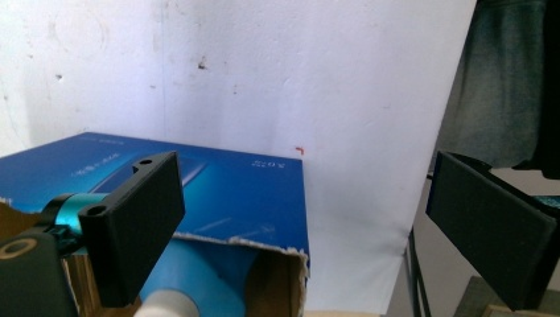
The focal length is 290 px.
camera range to the spot at (328,230) ... 35 centimetres
Distance (the spot at (74,111), the box wall at pixel (225,192)) ... 22 centimetres
the spot at (157,108) distance to camera ... 31 centimetres
farthest of the spot at (315,148) and the box wall at pixel (225,192) ... The spot at (315,148)
the spot at (308,52) depth ... 28 centimetres
sensor-to-spot at (74,111) distance ... 31 centimetres
